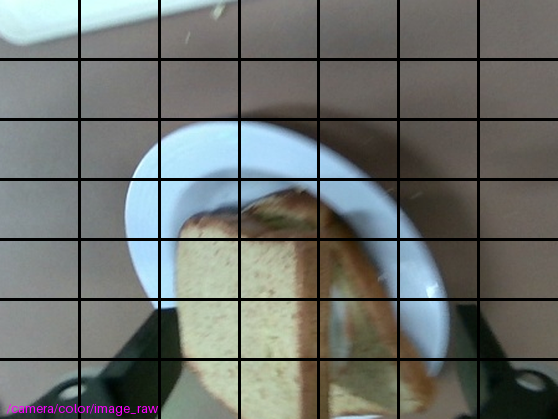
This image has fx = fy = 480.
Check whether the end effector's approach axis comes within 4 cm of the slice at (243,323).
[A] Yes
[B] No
[B] No

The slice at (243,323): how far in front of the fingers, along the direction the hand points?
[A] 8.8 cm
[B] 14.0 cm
[A] 8.8 cm

